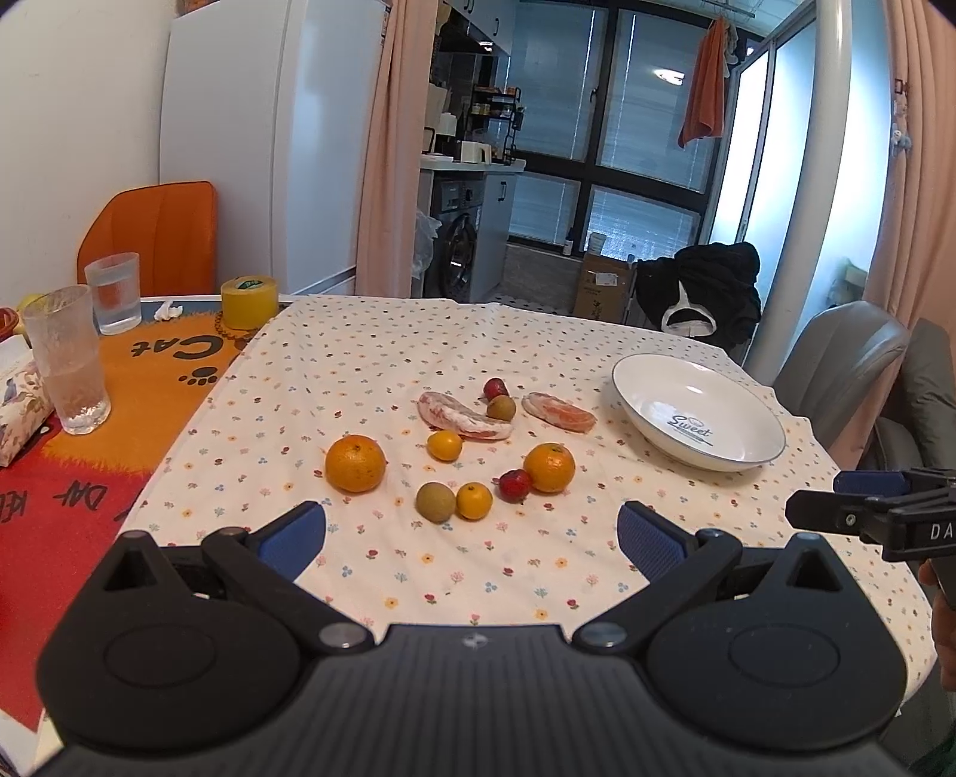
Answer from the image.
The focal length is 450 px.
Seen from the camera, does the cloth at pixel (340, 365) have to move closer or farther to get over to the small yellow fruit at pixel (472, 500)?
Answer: Closer.
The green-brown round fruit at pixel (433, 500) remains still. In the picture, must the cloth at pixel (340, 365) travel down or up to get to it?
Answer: Down.
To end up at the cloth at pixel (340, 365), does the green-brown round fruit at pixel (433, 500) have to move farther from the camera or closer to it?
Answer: Farther.
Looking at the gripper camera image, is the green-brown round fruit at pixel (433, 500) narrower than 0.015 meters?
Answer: No.
